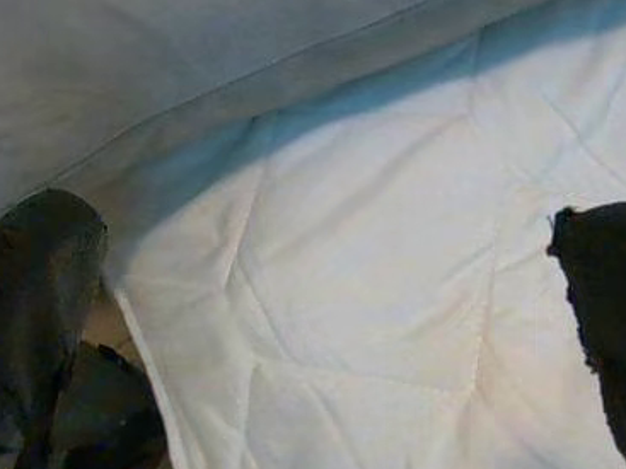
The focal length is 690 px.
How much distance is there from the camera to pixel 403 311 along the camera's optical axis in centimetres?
27.7

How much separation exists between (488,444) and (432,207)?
9.4 cm

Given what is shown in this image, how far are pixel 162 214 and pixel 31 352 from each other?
26.3 centimetres

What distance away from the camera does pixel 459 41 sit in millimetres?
323

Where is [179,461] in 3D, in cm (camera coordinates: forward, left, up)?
(31.0, 5.8, -9.8)

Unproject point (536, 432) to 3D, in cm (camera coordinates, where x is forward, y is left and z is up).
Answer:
(25.0, -7.7, -6.7)

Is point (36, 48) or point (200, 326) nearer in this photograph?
point (36, 48)

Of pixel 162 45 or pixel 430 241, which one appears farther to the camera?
pixel 430 241

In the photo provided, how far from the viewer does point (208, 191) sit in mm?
326

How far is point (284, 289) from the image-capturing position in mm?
296

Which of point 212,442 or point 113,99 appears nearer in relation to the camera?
point 113,99

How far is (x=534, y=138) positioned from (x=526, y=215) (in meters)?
0.037

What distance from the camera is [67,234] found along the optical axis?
89 mm

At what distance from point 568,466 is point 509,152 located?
4.89 inches

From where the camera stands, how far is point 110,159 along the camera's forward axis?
284 mm

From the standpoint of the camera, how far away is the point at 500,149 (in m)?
0.298

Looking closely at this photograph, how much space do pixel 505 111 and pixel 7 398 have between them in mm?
273

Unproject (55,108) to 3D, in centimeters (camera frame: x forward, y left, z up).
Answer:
(25.7, 9.9, 4.8)

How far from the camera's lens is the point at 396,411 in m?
0.264

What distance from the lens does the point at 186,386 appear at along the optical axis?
31.2 cm

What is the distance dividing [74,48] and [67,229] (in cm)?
18.1
